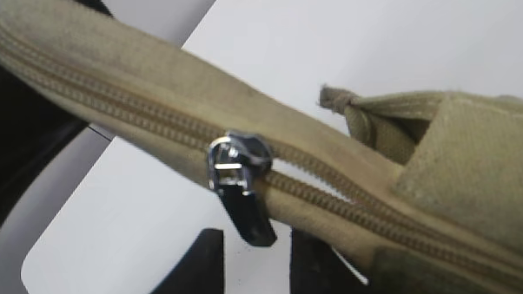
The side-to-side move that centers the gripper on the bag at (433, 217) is 3.6 cm right.
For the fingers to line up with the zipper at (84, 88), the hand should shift 3.7 cm left.
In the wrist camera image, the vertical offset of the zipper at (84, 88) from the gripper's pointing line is 5.2 cm up.
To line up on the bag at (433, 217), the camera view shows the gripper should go up.
